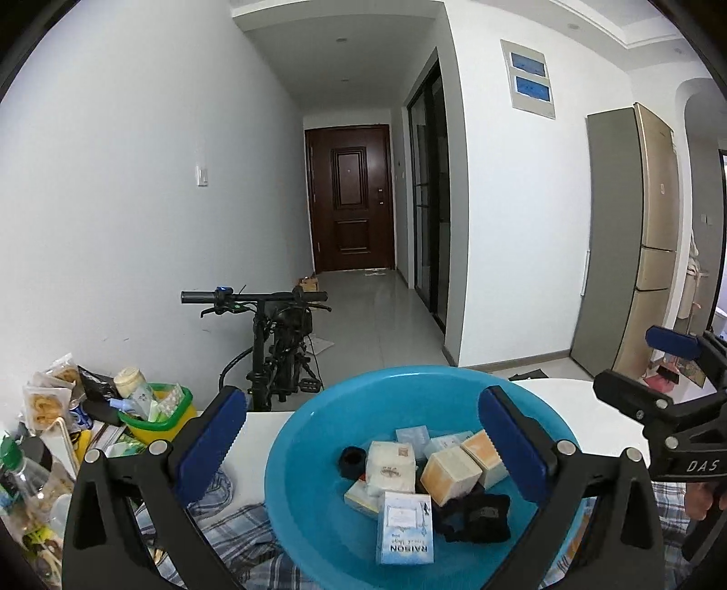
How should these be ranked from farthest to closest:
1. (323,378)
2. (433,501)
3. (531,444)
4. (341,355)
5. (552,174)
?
(341,355), (323,378), (552,174), (433,501), (531,444)

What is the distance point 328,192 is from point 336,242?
0.758m

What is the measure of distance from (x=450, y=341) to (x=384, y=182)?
2793mm

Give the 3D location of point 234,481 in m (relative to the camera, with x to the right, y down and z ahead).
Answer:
(-0.183, 0.250, 0.311)

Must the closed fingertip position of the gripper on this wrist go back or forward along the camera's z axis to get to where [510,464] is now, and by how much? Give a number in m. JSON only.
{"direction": "back", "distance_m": 0.056}

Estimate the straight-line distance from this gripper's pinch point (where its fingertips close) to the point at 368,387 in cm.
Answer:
26.7

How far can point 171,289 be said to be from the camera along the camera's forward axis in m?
0.833

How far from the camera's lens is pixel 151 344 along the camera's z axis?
69.7 centimetres

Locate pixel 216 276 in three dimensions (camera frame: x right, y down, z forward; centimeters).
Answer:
(-69.5, -14.5, 118.8)

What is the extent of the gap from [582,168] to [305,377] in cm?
229.6

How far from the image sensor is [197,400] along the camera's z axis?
0.923 metres

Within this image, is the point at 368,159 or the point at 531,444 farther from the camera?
the point at 368,159

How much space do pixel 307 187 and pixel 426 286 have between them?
2.307m

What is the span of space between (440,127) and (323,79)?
1475 mm

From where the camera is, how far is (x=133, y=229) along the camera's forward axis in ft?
2.001

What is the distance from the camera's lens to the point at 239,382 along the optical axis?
4.393ft

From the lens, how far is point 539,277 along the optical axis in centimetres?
146.5

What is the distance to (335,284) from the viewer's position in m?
3.620

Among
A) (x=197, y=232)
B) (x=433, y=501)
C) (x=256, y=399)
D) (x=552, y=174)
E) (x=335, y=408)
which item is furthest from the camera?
(x=552, y=174)

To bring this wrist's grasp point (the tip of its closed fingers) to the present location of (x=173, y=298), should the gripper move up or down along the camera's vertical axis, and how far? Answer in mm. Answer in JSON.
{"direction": "up", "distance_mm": 63}

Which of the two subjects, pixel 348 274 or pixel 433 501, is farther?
pixel 348 274

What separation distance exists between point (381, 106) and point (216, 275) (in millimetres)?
3467

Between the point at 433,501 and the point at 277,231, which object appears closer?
the point at 433,501

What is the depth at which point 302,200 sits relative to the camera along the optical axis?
3.371m

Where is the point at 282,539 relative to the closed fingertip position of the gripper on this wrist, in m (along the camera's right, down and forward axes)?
(-0.066, 0.157, 0.032)

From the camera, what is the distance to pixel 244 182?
1499 mm

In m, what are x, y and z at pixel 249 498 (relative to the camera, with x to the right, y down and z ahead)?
(-0.153, 0.257, 0.287)
